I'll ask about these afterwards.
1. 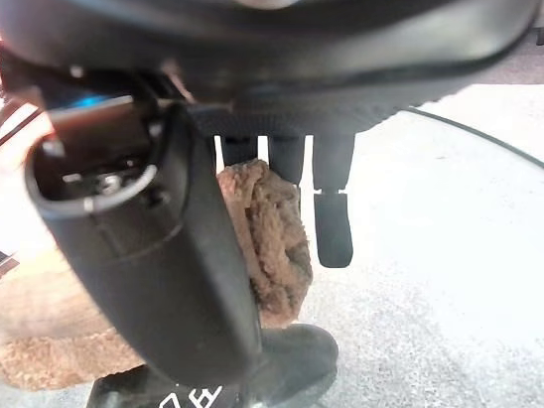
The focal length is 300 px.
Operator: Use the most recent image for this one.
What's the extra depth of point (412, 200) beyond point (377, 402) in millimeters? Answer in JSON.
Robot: {"result_mm": 191}
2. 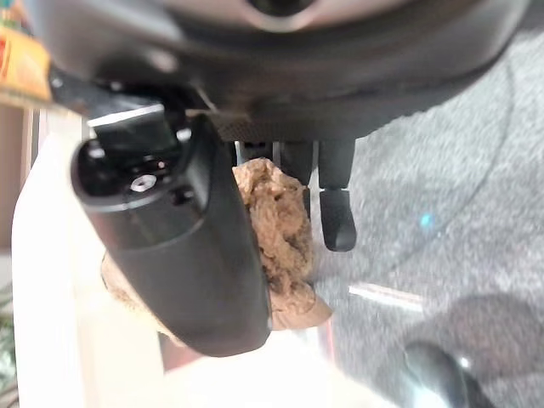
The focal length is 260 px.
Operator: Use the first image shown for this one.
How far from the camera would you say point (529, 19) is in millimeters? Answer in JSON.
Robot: {"result_mm": 56}
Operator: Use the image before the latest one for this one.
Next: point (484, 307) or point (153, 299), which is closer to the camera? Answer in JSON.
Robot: {"result": "point (153, 299)"}
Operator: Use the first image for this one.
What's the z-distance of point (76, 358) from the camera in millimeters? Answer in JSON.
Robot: {"result_mm": 135}
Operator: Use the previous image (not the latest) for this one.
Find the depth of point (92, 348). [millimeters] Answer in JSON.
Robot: {"result_mm": 132}
